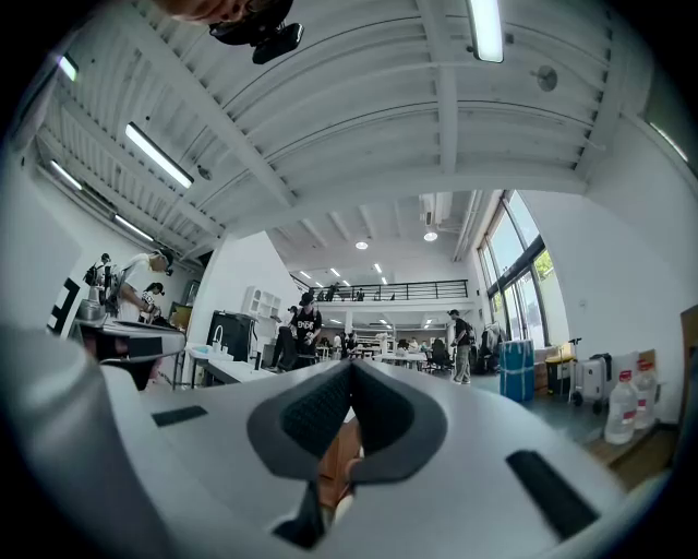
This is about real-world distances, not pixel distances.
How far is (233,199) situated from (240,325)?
1.98 metres

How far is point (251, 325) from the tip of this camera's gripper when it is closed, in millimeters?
2956

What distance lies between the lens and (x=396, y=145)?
4.481 feet

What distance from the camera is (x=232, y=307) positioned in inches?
131.33

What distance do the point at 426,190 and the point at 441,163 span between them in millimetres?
341

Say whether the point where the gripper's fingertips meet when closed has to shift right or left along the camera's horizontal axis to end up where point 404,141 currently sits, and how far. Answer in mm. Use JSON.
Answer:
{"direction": "right", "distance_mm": 519}

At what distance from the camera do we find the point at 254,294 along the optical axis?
12.343 feet

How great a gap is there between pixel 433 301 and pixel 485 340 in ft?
7.40

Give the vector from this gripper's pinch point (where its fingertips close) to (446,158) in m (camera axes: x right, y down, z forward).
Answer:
(0.916, -1.214, 1.147)

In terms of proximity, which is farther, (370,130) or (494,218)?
(494,218)

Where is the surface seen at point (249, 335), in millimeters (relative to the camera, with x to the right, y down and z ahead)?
(-1682, 923, 2364)

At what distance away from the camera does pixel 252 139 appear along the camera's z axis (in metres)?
1.30

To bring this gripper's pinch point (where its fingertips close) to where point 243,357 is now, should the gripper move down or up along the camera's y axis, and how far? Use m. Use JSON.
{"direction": "down", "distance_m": 1.184}

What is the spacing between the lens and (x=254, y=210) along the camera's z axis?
92.08 inches

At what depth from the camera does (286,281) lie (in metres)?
5.23

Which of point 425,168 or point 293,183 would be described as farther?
point 293,183

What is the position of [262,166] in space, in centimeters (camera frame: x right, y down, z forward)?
(-103.0, -129.3, 153.7)

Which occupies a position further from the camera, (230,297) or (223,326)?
(230,297)

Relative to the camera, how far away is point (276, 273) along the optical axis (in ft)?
15.78

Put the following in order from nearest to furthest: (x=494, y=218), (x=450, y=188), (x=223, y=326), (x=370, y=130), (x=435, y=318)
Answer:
(x=370, y=130) < (x=450, y=188) < (x=223, y=326) < (x=494, y=218) < (x=435, y=318)

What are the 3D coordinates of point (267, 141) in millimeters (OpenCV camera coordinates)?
(-913, -1491, 1358)

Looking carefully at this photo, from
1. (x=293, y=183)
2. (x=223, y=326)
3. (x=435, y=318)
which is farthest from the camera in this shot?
(x=435, y=318)

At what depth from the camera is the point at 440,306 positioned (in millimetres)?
5681

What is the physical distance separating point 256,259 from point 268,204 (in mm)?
2341

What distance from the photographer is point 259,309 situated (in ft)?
12.70

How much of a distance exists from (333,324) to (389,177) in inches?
251.94

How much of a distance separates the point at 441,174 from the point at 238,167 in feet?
7.81
